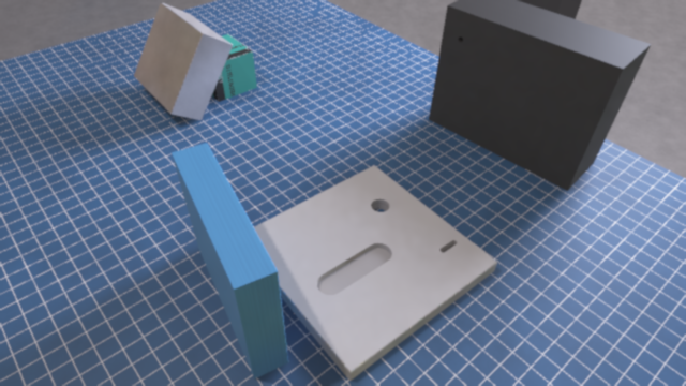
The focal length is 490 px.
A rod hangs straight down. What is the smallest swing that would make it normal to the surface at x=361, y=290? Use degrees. 0 deg
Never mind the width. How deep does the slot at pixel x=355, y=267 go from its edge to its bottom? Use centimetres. 0.5 centimetres
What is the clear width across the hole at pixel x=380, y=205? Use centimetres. 1.4 centimetres
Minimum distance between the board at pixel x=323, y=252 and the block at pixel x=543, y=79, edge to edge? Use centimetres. 9.7 centimetres
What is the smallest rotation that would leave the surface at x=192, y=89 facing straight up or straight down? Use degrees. 90 deg
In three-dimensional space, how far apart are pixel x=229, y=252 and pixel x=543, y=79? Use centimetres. 26.8 centimetres
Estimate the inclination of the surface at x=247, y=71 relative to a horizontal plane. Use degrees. 90 deg
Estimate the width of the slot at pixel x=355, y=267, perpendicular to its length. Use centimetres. 1.8 centimetres
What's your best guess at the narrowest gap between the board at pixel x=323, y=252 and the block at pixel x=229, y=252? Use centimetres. 0.5 centimetres
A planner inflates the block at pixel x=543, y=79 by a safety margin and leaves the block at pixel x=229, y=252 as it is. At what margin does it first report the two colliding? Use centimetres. 22.5 centimetres
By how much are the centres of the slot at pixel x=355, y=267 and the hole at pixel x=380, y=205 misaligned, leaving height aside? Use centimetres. 6.2 centimetres
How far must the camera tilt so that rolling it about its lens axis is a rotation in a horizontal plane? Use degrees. 47 deg
